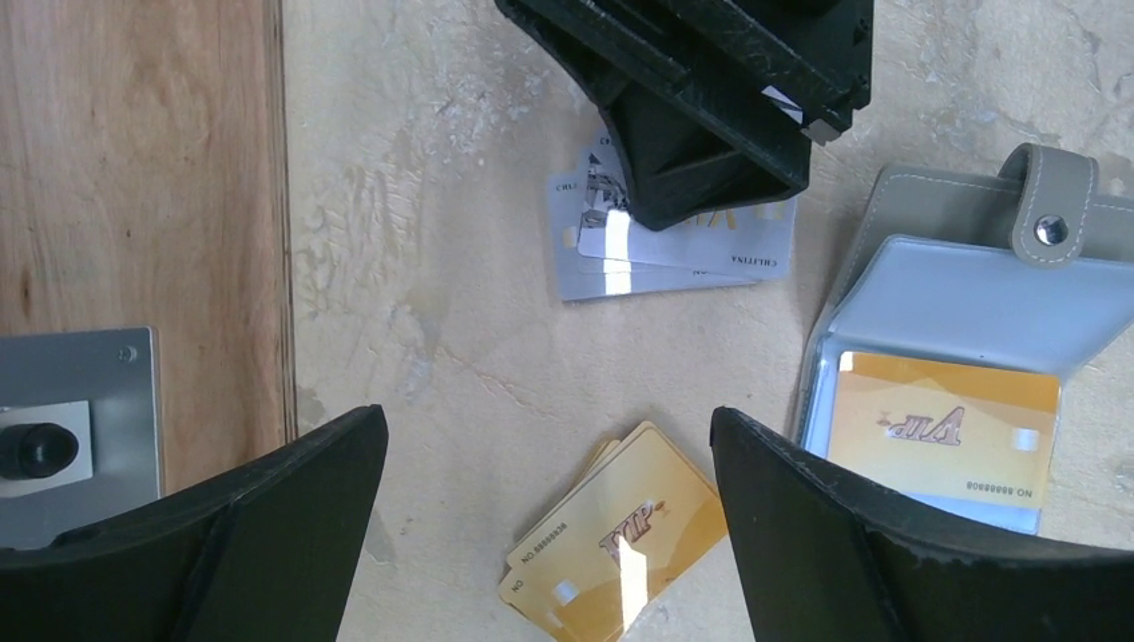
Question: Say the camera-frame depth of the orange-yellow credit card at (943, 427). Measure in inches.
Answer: about 9.1 in

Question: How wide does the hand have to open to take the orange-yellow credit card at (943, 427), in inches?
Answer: about 2.1 in

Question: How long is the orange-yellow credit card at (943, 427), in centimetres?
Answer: about 8.5 cm

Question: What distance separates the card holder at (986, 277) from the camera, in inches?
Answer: about 7.7 in

